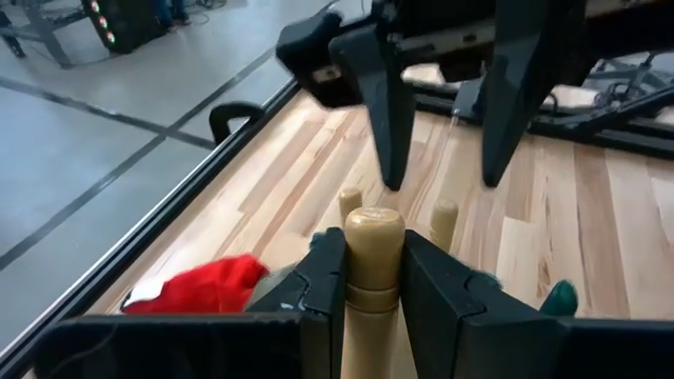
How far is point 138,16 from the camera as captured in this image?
3.121 m

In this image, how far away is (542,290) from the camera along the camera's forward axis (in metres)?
0.382

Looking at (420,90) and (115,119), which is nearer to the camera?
(420,90)

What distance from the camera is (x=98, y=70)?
2.940 meters

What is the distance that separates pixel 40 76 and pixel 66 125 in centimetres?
99.4

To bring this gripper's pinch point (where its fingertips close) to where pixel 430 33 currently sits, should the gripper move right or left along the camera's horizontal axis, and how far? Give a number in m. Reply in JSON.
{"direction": "right", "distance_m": 0.035}

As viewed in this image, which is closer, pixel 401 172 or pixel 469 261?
pixel 401 172

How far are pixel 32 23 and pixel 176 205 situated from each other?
3.542 metres

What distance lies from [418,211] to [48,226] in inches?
78.53

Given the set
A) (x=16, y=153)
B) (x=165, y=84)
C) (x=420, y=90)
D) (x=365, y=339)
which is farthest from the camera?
(x=165, y=84)

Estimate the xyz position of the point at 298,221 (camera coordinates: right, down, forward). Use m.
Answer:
(-0.056, 0.040, 0.468)

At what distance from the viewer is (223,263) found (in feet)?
1.189

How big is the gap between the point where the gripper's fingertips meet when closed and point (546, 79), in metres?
0.108

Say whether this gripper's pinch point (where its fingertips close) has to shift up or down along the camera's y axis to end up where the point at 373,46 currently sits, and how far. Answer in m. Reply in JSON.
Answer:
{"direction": "up", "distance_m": 0.090}

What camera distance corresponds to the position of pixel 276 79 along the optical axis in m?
2.652

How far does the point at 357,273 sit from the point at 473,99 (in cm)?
61.1

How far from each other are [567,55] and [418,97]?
0.534 m

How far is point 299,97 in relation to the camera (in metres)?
0.700

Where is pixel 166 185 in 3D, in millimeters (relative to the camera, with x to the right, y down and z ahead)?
(-940, -37, 1852)

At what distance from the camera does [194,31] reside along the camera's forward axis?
346.0cm

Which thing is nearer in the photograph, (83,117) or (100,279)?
(100,279)

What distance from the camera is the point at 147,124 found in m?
2.296

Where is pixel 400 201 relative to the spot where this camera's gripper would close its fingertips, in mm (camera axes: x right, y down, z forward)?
(77, -6, 376)

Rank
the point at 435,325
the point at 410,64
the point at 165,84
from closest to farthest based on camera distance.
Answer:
the point at 435,325 < the point at 410,64 < the point at 165,84

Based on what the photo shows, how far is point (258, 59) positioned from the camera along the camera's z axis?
292.0 cm

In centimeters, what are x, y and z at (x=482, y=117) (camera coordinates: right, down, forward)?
(24.8, -13.0, 58.8)

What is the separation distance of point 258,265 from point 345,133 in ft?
1.037
